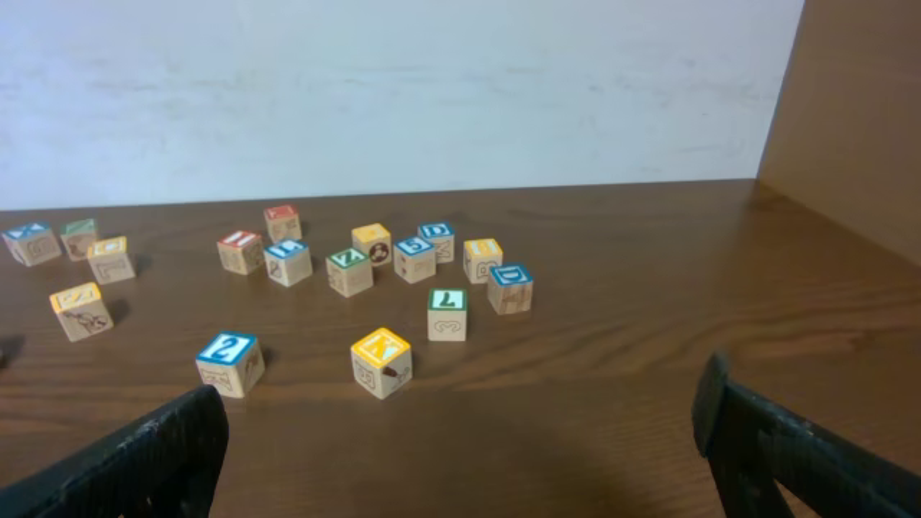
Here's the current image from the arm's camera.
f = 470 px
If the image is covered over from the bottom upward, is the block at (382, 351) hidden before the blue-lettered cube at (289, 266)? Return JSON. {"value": "yes"}
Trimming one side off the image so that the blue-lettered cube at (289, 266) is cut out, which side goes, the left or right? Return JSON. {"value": "left"}
